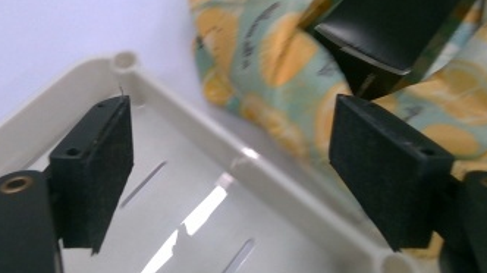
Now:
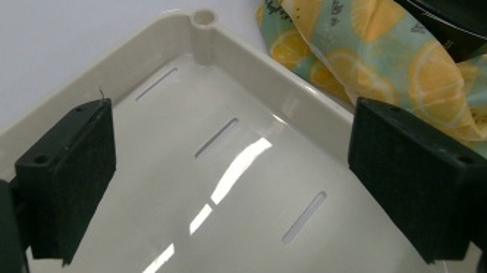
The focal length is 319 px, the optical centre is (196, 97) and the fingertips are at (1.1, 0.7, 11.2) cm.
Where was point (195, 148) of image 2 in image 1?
[122, 198]
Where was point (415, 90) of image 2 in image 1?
[321, 139]
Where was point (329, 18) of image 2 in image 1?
[240, 61]
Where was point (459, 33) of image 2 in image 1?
[377, 68]
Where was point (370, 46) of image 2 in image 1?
[280, 90]
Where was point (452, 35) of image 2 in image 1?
[372, 69]
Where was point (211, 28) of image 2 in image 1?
[131, 72]
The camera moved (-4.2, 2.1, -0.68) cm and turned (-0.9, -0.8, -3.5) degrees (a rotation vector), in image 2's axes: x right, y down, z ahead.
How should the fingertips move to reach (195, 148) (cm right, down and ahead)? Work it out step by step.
In image 1: (122, 198)
Lens distortion: small
With the camera's turn undone = (122, 198) rotated by (0.9, 0.8, 3.5) degrees = (121, 188)
Disparity in x = 121 − 195 = -74 px
Pixels from centre = 121 − 196 = -75 px
Depth = (focal length × move right − pixels from centre × move ahead) / disparity = (319 × (-4.2) − (-75) × (-0.68)) / (-74) = (-1339.8 − 51) / (-74) = -1390.8 / (-74) = 18.8 cm
Right of the camera = (x − centre x) × depth / focal length = (195 − 196) × 18.8 / 319 = -0.1 cm
Down from the camera = (y − centre y) × depth / focal length = (148 − 97) × 18.8 / 319 = 3.0 cm
Offset = (right, down, depth) − fingertips = (-0.1, 3.0, 18.8) − (1.1, 0.7, 11.2) = (-1.2, 2.3, 7.6) cm
Between the fingers? no
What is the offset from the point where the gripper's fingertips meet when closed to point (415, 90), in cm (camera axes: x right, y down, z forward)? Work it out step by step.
In image 1: (321, 139)
Lens distortion: small
With the camera's turn undone = (321, 139) rotated by (0.9, 0.8, 3.5) degrees = (323, 142)
Disparity in x = 323 − 415 = -92 px
Pixels from centre = 323 − 196 = 127 px
Depth = (focal length × move right − pixels from centre × move ahead) / disparity = (319 × (-4.2) − 127 × (-0.68)) / (-92) = (-1339.8 − (-86.36)) / (-92) = -1253.44 / (-92) = 13.6 cm
Right of the camera ≈ 9.5 cm
Down from the camera ≈ -0.3 cm
Offset = (right, down, depth) − fingertips = (9.5, -0.3, 13.6) − (1.1, 0.7, 11.2) = (8.4, -1.0, 2.4) cm
Between the fingers? no
